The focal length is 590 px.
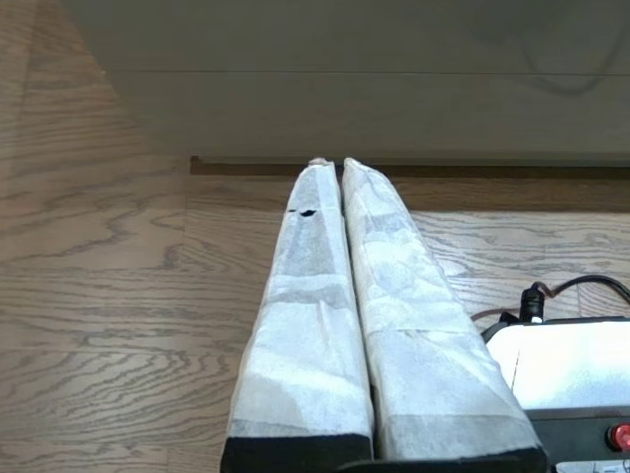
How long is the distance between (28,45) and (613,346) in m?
1.06

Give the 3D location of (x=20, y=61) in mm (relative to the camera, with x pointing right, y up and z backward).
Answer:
(-542, 322, -1045)

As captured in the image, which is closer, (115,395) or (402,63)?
(402,63)

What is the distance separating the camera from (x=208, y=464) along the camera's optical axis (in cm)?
86.4

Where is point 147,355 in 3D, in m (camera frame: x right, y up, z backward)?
(-0.264, -0.188, -0.927)

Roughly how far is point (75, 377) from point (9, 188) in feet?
1.13

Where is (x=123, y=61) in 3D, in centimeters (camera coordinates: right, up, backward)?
(-20.5, 18.8, -61.6)

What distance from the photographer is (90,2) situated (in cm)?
51.3

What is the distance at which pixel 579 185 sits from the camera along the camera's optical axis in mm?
999

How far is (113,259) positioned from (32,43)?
0.45m

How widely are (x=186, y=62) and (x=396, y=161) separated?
0.41m

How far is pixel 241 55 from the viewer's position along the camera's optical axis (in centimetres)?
61.1

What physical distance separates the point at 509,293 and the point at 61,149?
2.594 feet

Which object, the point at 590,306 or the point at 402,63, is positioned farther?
the point at 590,306

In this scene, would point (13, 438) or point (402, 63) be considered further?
point (13, 438)

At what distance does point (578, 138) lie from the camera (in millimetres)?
818

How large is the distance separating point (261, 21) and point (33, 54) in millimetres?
696

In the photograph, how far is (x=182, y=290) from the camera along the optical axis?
0.95 m

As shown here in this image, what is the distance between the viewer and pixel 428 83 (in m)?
0.67

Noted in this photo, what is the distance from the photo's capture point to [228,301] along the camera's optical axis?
949 millimetres

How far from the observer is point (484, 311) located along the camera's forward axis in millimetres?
929
